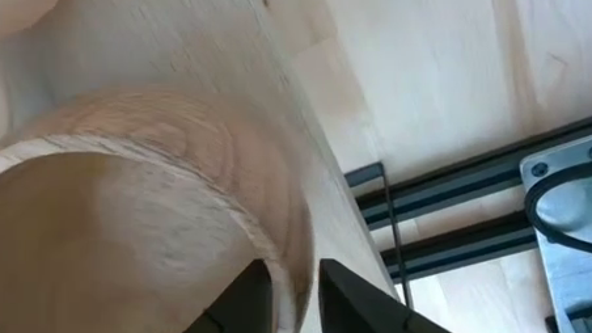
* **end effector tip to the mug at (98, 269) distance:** 3 inches
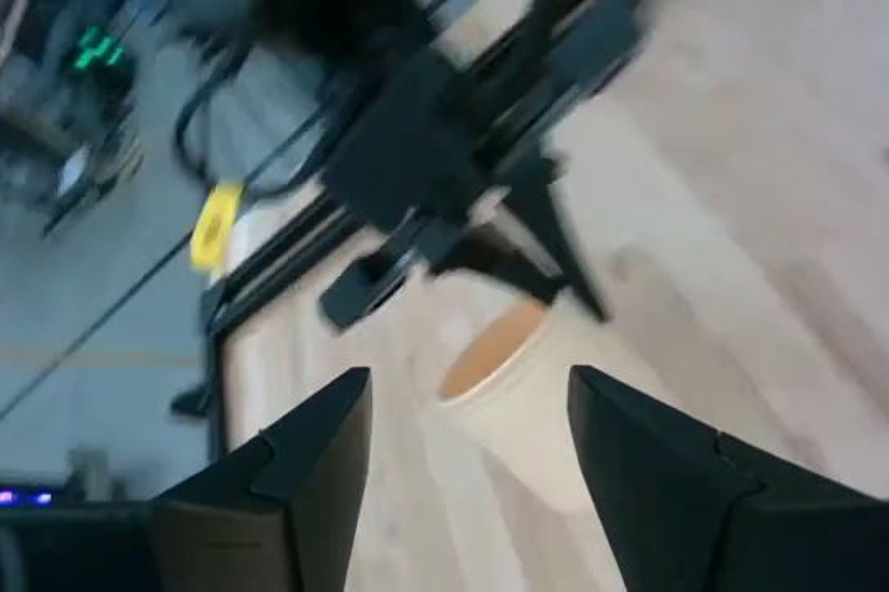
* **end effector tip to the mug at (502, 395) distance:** 4 inches
